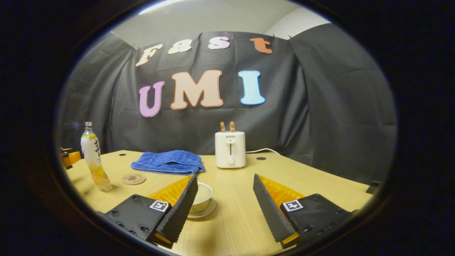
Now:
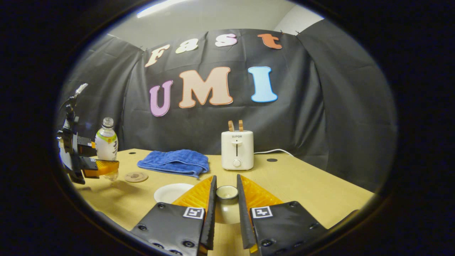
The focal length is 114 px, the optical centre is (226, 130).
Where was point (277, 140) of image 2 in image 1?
[264, 140]
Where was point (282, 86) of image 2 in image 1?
[270, 89]
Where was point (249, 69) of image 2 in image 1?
[239, 73]
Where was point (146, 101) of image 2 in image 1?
[136, 102]
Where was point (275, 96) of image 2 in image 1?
[263, 99]
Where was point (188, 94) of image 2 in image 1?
[180, 95]
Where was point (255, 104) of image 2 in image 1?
[244, 106]
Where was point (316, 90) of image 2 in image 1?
[302, 94]
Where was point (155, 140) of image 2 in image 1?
[145, 141]
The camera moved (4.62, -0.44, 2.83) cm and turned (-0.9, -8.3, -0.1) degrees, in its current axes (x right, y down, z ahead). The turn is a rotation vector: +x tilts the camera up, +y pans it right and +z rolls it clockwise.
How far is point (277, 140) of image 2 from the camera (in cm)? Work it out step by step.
Match in image 1: (264, 140)
Lens distortion: small
Corrected for the turn = (264, 140) rotated by (0.9, 8.3, 0.1) degrees = (283, 139)
Parallax in x = 283 - 277 = 6 px, too small to triangulate
Depth by eye ~ 73.9 cm
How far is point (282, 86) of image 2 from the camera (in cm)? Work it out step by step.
Match in image 1: (270, 89)
Lens distortion: too large to triangulate
Depth by eye ~ 70.8 cm
